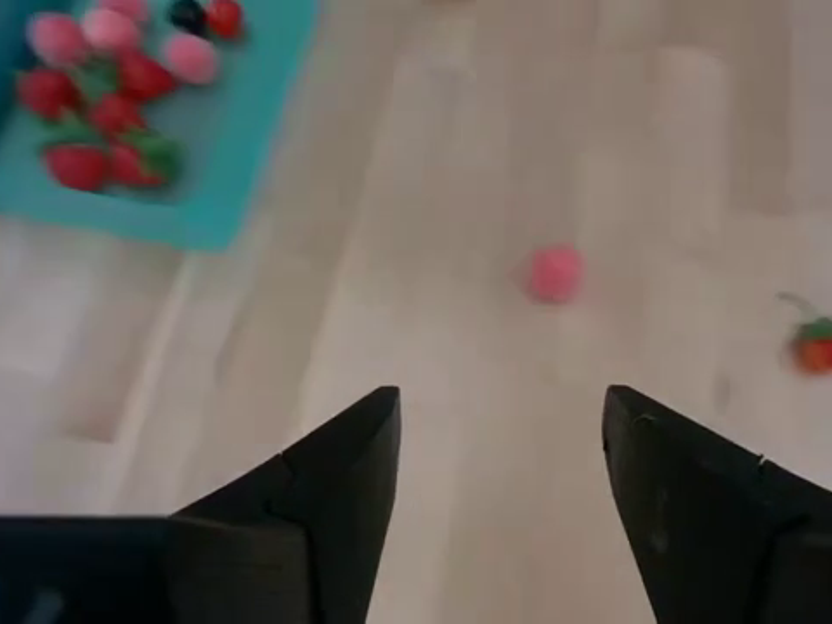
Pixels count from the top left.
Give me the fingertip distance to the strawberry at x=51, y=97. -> roughly 38.3 cm
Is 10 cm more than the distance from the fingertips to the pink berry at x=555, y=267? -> no
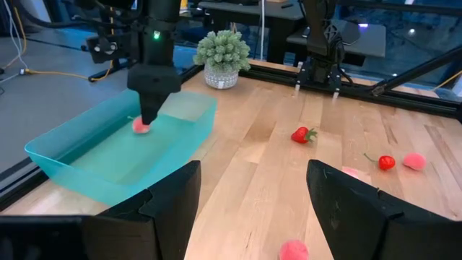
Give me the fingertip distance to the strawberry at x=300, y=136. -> roughly 37.3 cm
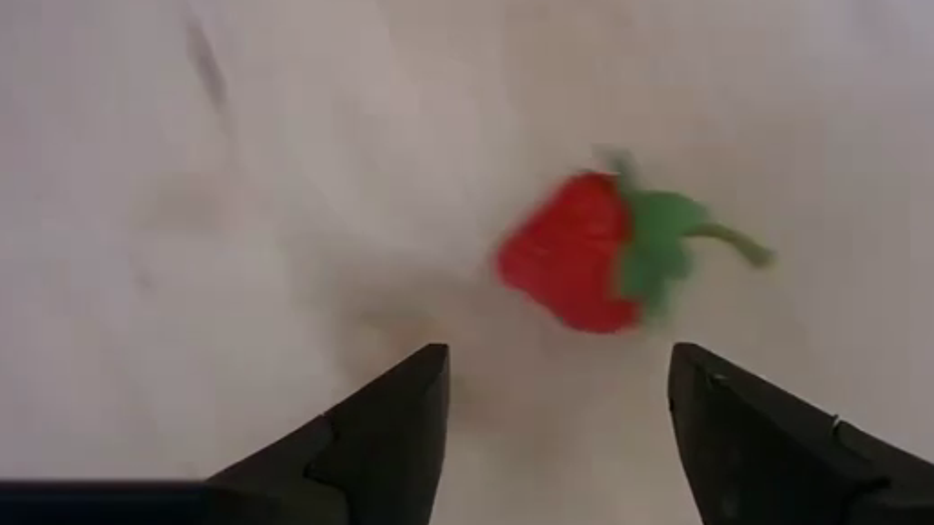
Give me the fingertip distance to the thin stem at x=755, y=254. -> roughly 5.6 cm
